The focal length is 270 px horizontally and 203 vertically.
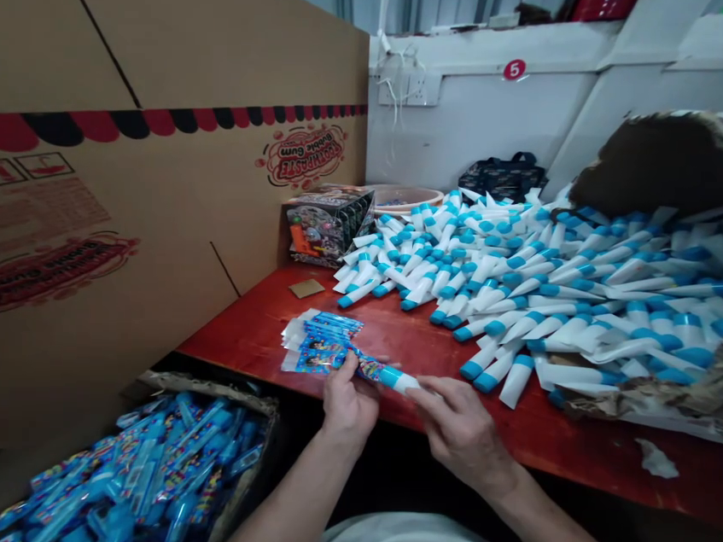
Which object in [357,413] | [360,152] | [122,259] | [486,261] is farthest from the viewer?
[360,152]

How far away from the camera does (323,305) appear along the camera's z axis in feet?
1.893

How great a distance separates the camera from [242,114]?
0.441m

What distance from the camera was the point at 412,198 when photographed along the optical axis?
0.954 m

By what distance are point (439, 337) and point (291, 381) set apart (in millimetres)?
272

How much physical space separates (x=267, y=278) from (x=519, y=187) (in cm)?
75.1

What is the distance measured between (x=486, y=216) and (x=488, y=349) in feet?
1.408

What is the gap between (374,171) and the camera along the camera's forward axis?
0.978 metres

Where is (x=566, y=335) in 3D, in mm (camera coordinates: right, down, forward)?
(333, 138, 423)

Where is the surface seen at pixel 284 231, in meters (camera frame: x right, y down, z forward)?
(-0.183, -0.123, 0.651)

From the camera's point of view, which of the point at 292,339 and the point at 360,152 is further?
the point at 360,152

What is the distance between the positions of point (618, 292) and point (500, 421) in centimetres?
37.8

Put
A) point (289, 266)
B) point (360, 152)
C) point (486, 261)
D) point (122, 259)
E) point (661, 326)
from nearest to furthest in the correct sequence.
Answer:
point (122, 259)
point (661, 326)
point (486, 261)
point (289, 266)
point (360, 152)

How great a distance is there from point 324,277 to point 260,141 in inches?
14.95

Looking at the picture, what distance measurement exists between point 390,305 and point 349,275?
13.8cm

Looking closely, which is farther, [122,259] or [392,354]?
[392,354]

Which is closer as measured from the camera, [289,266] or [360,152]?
[289,266]

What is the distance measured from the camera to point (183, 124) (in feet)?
1.197

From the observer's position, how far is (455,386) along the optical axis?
28.3cm

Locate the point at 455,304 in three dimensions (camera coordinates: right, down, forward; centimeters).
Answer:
(18.7, 8.9, 52.6)

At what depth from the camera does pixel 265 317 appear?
1.784 ft

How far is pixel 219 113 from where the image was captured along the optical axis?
40.9 cm

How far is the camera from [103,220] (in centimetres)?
31.8
